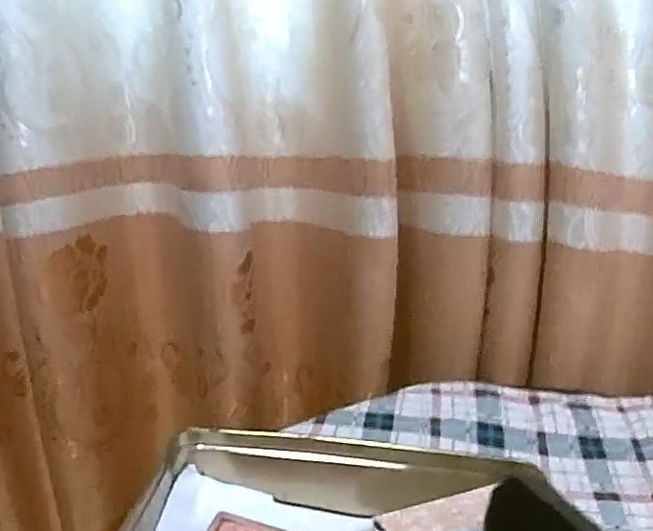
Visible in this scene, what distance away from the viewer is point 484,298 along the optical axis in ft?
1.68

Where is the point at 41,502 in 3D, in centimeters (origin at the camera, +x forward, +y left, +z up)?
(64.9, 36.7, -30.3)

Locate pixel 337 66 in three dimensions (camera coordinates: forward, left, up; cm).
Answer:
(47.9, -1.7, 16.9)

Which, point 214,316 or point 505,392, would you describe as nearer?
point 505,392

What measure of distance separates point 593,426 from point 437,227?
20.7cm

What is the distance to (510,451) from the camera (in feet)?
1.24

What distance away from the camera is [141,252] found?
1.971ft

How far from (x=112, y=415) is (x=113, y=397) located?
23mm

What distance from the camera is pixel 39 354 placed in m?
0.55

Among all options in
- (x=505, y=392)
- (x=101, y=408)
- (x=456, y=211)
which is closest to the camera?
(x=505, y=392)

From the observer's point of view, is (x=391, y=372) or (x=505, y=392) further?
(x=391, y=372)

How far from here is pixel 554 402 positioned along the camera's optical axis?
43.6cm

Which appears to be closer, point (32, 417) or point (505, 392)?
point (505, 392)

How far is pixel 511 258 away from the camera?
49.2 centimetres

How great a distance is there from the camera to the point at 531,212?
1.573ft

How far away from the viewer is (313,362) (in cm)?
59.1

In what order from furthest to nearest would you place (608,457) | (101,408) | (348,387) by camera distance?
(101,408)
(348,387)
(608,457)

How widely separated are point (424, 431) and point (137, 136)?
0.41 m

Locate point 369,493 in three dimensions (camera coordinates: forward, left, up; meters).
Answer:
(0.292, -0.026, -0.117)

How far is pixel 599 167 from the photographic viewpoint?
1.504ft

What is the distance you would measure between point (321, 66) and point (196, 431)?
35.2cm

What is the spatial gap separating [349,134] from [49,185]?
287 millimetres

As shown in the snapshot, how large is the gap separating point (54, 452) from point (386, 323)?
1.280 ft
